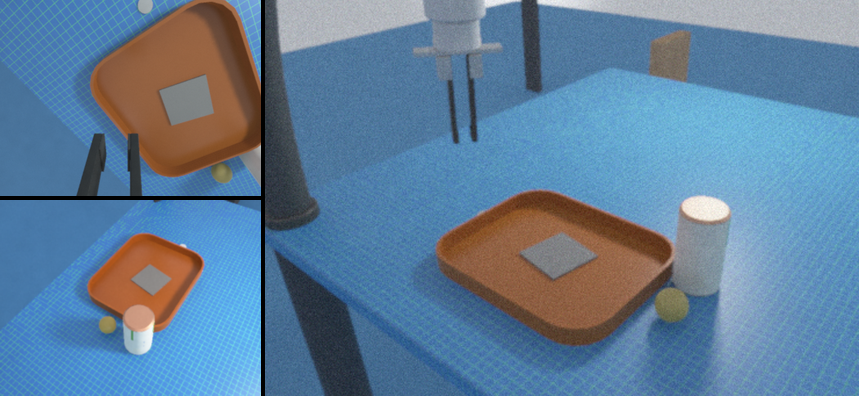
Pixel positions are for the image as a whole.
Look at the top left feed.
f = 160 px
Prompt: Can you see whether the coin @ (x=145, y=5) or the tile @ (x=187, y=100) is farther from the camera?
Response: tile

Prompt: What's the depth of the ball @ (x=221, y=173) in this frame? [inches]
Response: 13.9

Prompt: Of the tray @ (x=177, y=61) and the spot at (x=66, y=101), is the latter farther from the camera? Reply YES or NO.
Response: YES

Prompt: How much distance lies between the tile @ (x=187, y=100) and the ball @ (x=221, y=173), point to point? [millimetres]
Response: 188

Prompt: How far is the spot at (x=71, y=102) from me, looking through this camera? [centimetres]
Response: 32.8

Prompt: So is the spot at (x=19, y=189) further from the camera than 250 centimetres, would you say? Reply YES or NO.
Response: NO

